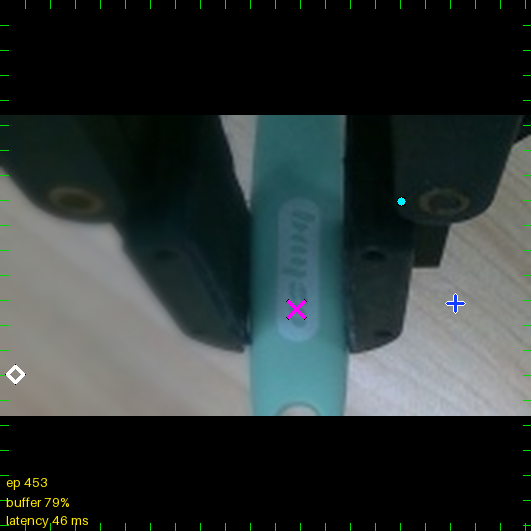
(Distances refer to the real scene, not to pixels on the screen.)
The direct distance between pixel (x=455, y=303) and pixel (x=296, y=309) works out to 7.4 cm.
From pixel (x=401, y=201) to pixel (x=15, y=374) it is 14.4 cm.
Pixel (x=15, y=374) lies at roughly 18.0 cm from the camera.
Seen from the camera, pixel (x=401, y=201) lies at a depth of 7.1 cm.
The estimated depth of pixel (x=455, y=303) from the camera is 16.0 cm.
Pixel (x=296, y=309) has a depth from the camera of 10.2 cm.
